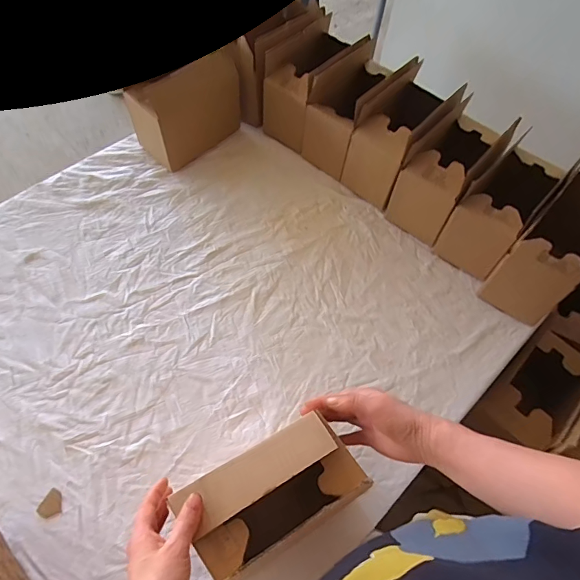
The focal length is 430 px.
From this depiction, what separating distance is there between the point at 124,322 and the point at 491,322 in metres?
0.623

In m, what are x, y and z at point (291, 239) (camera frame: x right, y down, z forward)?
(0.003, -0.096, 0.810)

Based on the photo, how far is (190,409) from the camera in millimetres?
638

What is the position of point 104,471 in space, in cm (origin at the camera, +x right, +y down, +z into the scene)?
(-25.7, 25.1, 59.2)

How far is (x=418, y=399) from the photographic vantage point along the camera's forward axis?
2.199ft

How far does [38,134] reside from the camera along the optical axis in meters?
1.894

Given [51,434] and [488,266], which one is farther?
[488,266]

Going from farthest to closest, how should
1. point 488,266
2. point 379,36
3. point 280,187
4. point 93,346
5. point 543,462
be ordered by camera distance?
1. point 379,36
2. point 280,187
3. point 488,266
4. point 93,346
5. point 543,462

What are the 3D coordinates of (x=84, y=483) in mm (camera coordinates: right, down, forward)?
(-280, 263, 582)

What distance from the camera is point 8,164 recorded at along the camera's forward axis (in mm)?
1798

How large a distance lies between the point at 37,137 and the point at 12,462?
69.24 inches

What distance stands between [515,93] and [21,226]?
1.160m

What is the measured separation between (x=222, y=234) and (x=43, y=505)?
49.3cm

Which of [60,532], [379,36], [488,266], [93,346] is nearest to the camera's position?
[60,532]

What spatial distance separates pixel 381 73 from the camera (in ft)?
2.786

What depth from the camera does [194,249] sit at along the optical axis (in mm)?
778

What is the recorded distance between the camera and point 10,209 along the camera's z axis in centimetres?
78.6

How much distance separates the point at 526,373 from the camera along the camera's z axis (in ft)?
2.546

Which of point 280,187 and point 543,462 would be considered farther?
point 280,187

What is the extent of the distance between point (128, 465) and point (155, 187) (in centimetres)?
51.4

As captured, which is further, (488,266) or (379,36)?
(379,36)

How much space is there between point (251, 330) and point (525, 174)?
0.551 metres

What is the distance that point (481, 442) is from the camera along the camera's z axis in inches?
16.61
